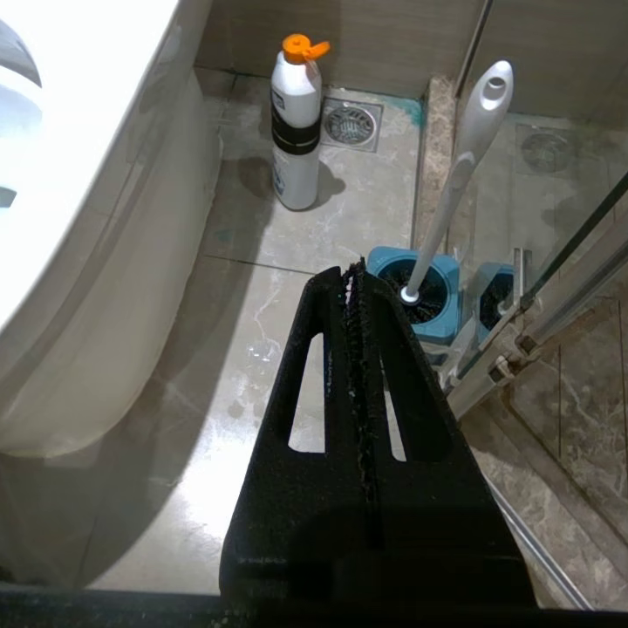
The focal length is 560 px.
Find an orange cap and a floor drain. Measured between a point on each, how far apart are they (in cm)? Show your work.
Orange cap: at (301, 53), depth ≈ 64.1 cm
Floor drain: at (351, 119), depth ≈ 94.4 cm
Difference across the image ≈ 9.6 cm
Depth difference = 94.4 - 64.1 = 30.3 cm
Total distance = sqrt(difference across the image^2 + depth difference^2) = sqrt(9.6^2 + 30.3^2) = 31.8 cm
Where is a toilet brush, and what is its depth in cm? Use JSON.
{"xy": [421, 280], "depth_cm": 59.3}
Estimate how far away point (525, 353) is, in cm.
42.5
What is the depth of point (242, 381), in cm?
75.0
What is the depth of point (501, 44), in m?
0.80
